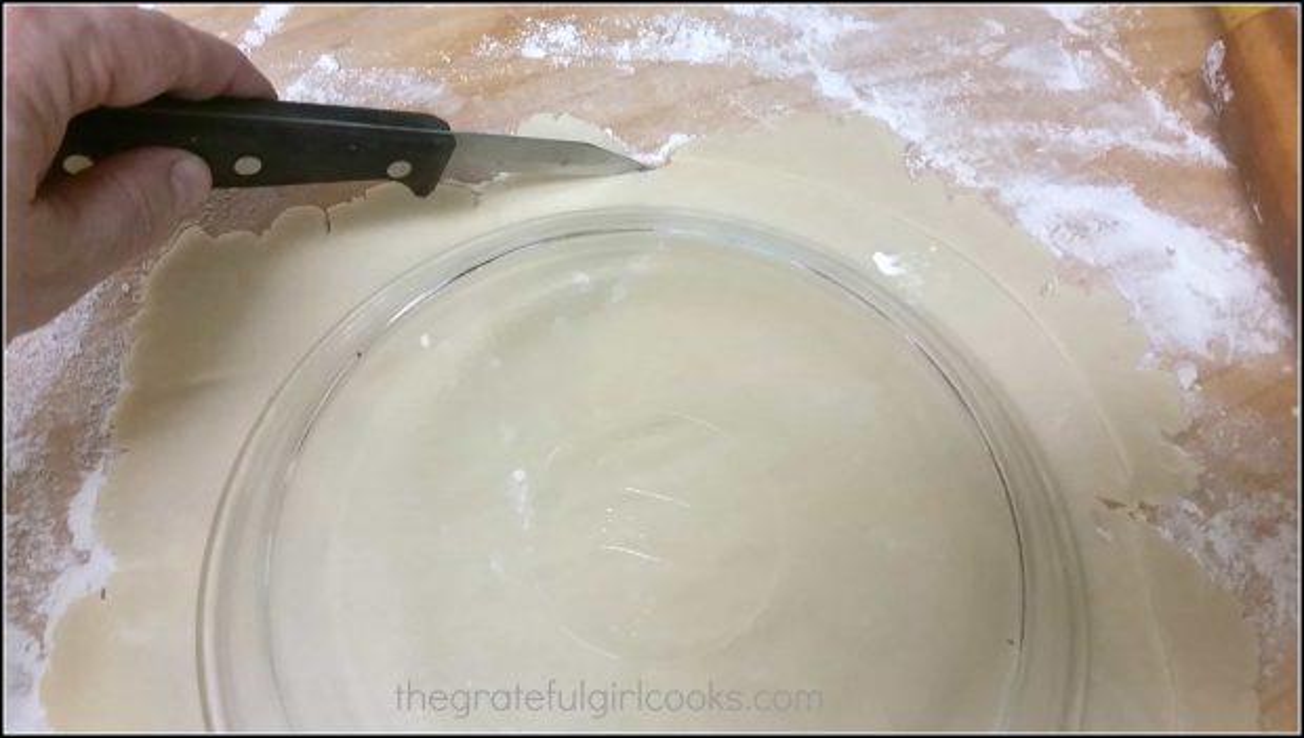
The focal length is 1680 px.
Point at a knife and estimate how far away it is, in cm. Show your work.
Pixel: (320, 144)
Opposite edges: (68, 131), (640, 165)
Size in pixels = sqrt((640 - 68)^2 + (165 - 131)^2) = 573 px
True size ≈ 17.5 cm
Distance = focal length * true size / size in pixels = 1680 * 17.5 / 573 = 51.3 cm
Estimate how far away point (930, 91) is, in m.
0.581
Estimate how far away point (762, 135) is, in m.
0.571
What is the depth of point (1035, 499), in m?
0.520
